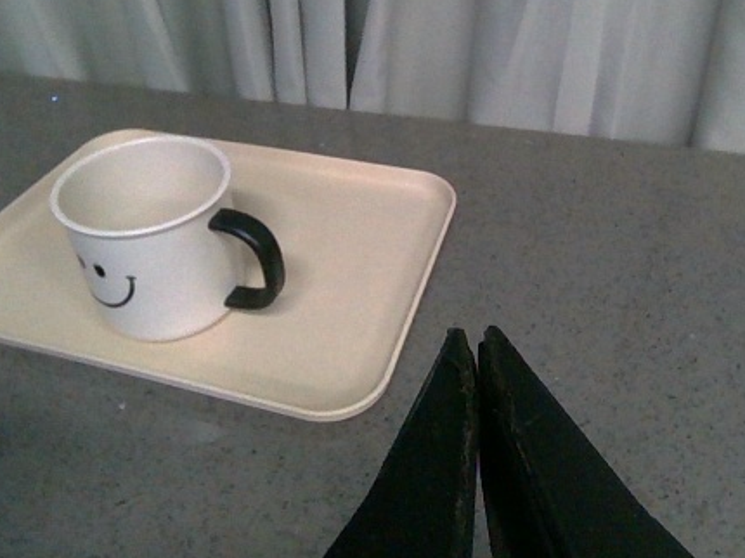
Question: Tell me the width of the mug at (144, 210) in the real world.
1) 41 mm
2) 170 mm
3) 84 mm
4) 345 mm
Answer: 3)

